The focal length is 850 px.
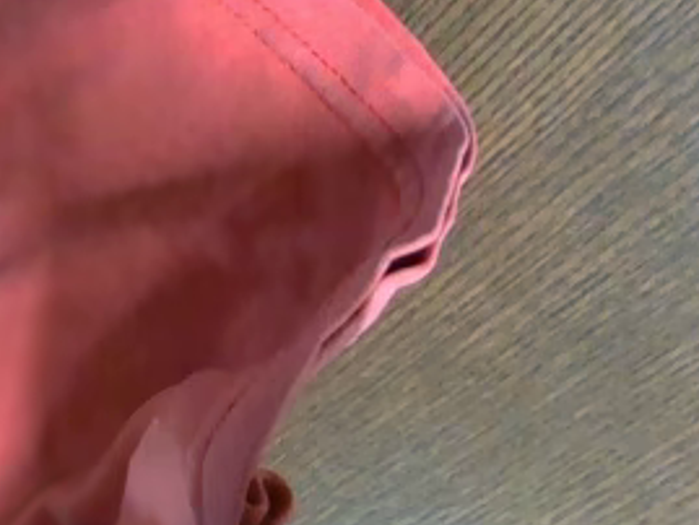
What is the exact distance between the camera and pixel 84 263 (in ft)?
0.696

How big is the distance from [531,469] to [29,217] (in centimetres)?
13.8

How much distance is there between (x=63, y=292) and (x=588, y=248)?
13.0cm

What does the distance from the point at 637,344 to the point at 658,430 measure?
0.066ft

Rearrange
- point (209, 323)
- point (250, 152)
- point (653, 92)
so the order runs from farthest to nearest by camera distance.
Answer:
point (209, 323) > point (250, 152) > point (653, 92)

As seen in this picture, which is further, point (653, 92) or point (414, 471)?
point (414, 471)

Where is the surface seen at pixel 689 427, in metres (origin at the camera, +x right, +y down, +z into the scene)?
(0.069, 0.034, 0.184)

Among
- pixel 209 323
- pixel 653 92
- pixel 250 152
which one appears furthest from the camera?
pixel 209 323

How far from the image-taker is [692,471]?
0.187 m

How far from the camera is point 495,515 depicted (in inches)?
8.03

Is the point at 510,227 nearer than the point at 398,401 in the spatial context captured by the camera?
Yes

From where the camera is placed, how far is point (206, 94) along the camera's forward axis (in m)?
0.186

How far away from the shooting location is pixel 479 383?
193 millimetres

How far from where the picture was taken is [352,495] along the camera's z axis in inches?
8.41

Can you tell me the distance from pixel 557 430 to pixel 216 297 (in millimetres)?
83

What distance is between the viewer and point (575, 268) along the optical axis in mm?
178

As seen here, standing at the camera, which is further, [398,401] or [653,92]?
[398,401]

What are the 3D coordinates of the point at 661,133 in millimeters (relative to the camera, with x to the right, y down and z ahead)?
(56, -24, 165)

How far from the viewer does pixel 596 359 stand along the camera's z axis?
0.184 meters

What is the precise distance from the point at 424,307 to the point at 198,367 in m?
0.062

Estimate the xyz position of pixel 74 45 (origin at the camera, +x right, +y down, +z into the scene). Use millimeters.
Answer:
(-65, -51, 190)

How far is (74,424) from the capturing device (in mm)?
232

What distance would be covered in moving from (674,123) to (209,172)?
96mm
